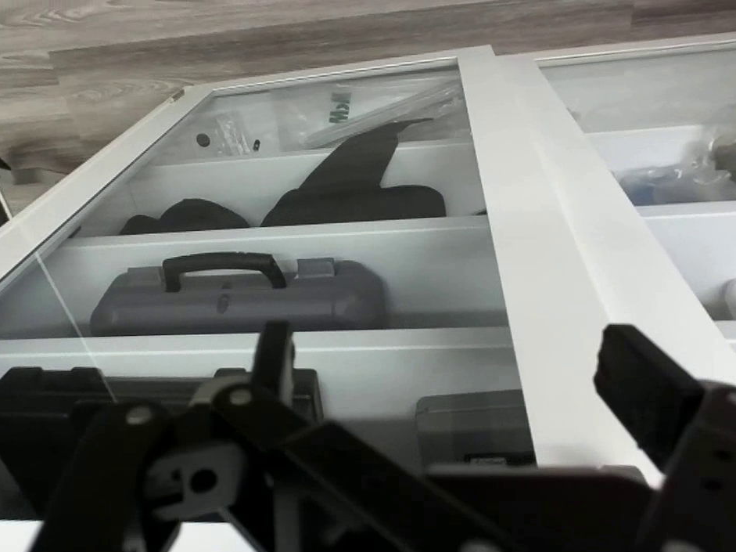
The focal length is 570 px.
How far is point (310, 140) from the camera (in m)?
1.206
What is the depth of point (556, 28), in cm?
118.2
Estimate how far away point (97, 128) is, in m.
1.428
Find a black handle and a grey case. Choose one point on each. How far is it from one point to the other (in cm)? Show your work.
Black handle: pixel (206, 261), depth: about 65.3 cm
Grey case: pixel (157, 302), depth: about 65.4 cm
Gap across the image: about 7.3 cm
Depth gap = 65.4 - 65.3 = 0.1 cm
Distance = sqrt(gap across the image^2 + depth gap^2) = sqrt(7.3^2 + 0.1^2) = 7.3 cm
